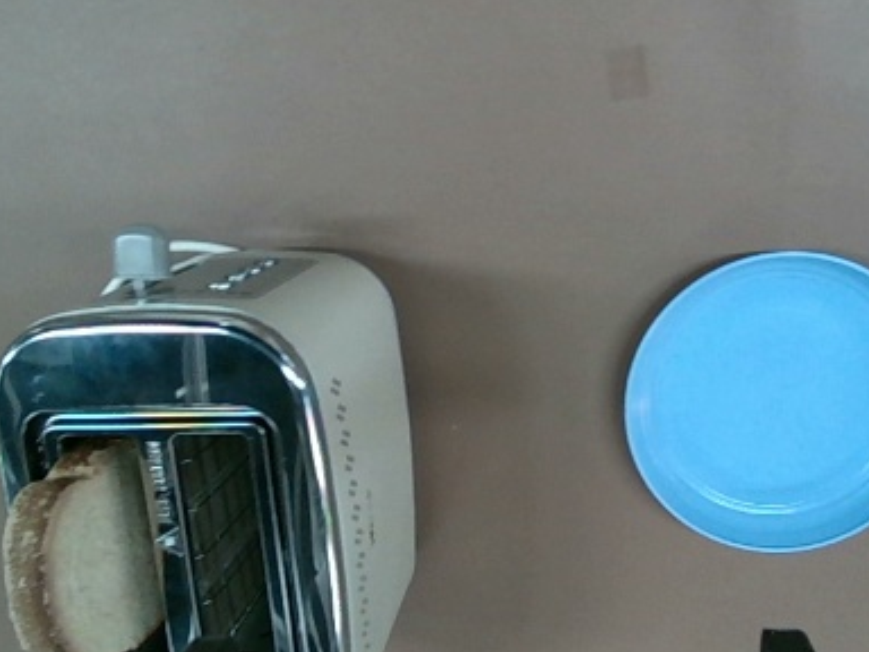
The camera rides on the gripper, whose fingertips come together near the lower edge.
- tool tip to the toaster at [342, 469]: 0.270 meters.
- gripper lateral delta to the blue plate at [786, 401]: Right: 0.153 meters.
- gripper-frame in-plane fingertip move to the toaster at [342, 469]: Left: 0.094 meters, down: 0.032 meters.
